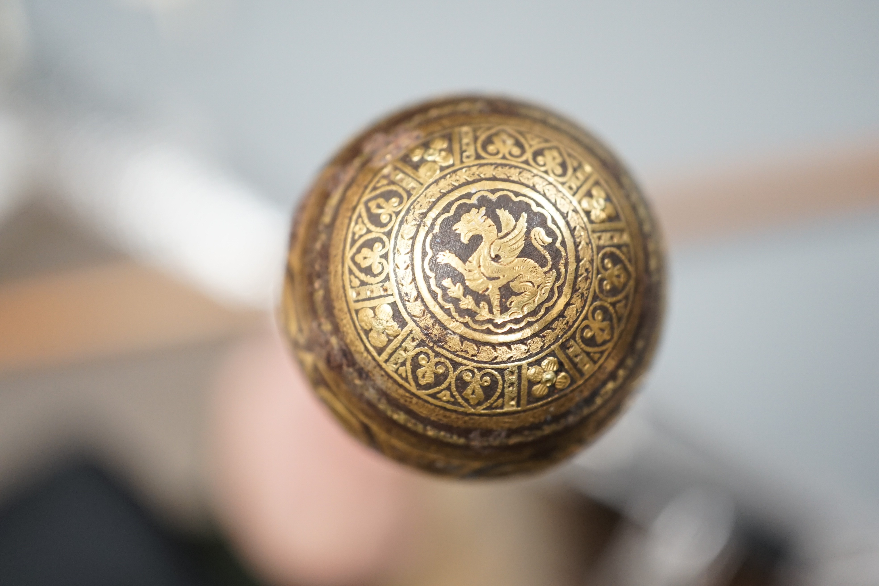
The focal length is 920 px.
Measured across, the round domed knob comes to 0.03 m.
